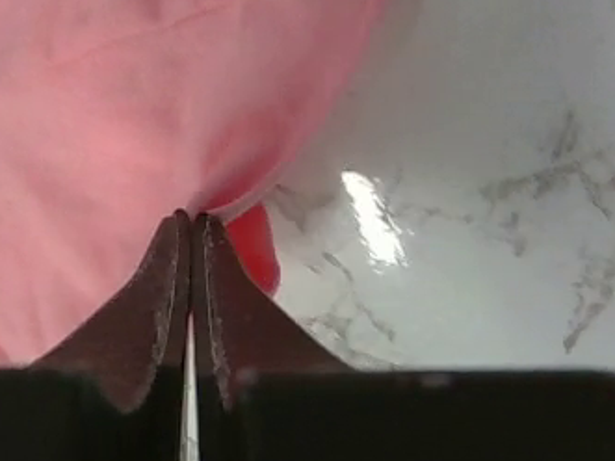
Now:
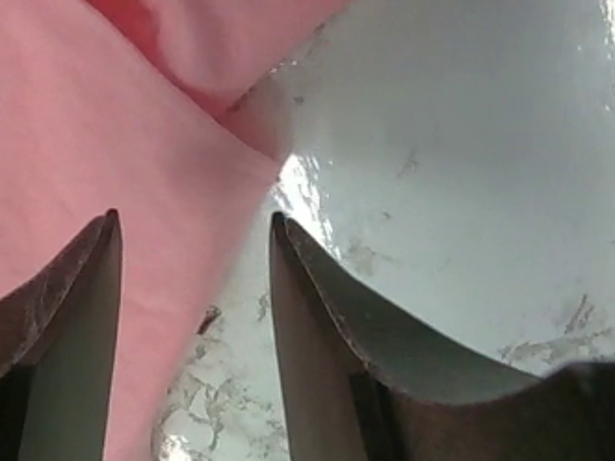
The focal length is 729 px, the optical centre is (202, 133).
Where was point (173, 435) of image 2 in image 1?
hidden
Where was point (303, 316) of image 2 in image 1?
on the gripper
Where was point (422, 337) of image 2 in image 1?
on the gripper
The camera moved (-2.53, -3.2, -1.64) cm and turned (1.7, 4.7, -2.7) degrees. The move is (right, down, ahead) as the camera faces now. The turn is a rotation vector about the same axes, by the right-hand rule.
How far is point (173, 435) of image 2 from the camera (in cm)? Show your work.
In image 1: hidden, so can't triangulate
Depth ≈ 21.8 cm
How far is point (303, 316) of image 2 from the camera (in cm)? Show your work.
In image 1: it moves with the camera, so can't triangulate
Depth ≈ 10.0 cm
